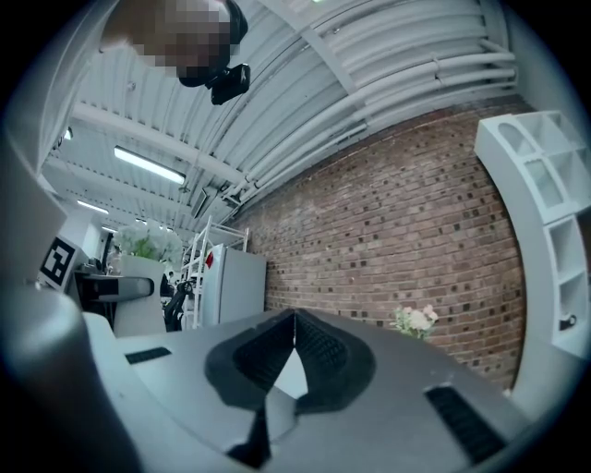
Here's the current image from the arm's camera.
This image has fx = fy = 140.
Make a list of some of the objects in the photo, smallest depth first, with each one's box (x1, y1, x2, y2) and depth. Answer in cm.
1. white refrigerator: [200, 245, 266, 327]; 120.7 cm
2. white metal rack: [181, 216, 249, 329]; 188.5 cm

